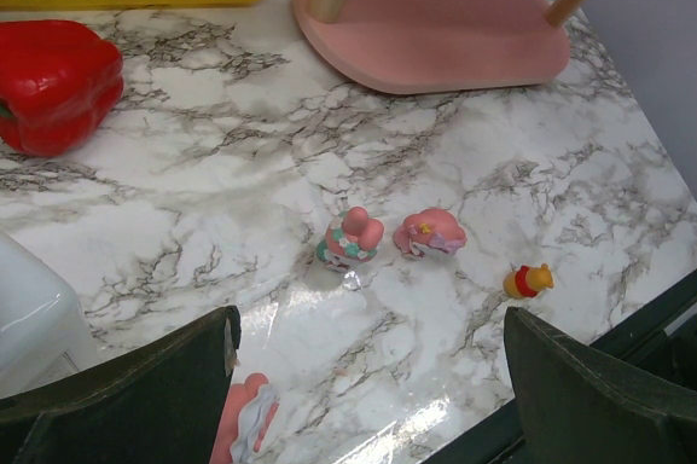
**Which one's further back, the small pink toy @ x=433, y=233 or the red pepper?**
the small pink toy

**Quick question, how long is the small pink toy @ x=433, y=233?**
roughly 64 mm

